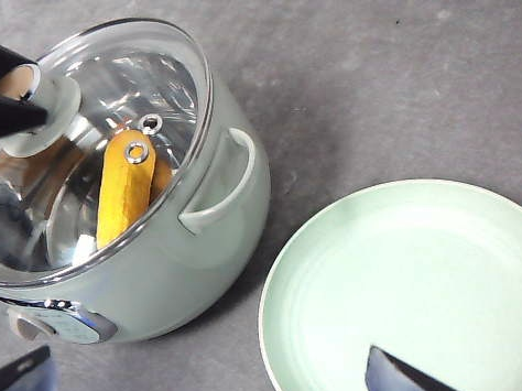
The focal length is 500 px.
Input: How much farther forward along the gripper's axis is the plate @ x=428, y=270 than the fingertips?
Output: Estimated 21.1 cm.
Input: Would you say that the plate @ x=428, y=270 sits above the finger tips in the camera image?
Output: Yes.
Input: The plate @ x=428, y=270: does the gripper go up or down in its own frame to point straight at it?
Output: Shift down.
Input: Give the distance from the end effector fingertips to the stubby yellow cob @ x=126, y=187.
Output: It measures 29.2 cm.
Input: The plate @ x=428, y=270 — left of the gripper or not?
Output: no
